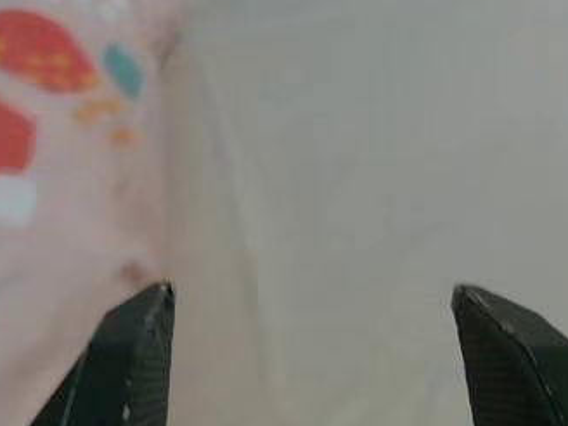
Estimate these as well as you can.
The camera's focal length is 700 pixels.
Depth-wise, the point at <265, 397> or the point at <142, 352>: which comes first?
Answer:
point at <142, 352>
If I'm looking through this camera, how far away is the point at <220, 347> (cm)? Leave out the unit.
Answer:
28.0
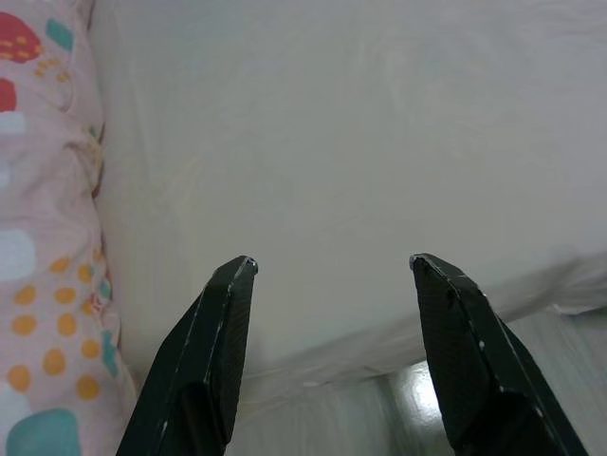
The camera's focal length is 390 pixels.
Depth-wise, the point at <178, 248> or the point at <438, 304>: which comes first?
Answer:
point at <438, 304>
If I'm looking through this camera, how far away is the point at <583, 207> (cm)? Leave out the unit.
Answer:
32.8
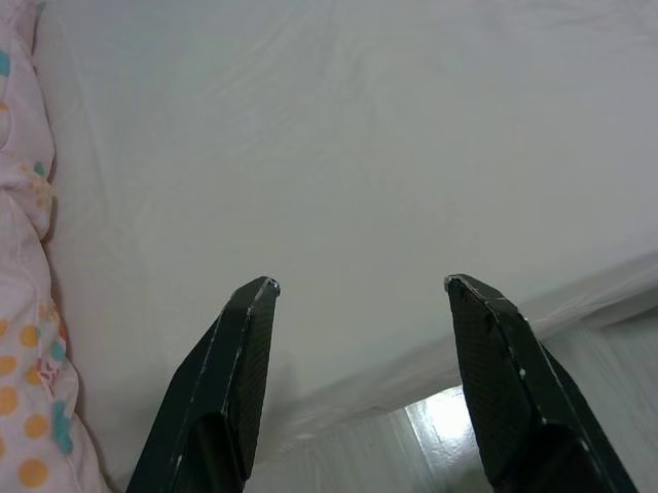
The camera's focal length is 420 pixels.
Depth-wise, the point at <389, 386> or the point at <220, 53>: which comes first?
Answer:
point at <389, 386>
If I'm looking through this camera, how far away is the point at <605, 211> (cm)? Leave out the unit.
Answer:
32.2
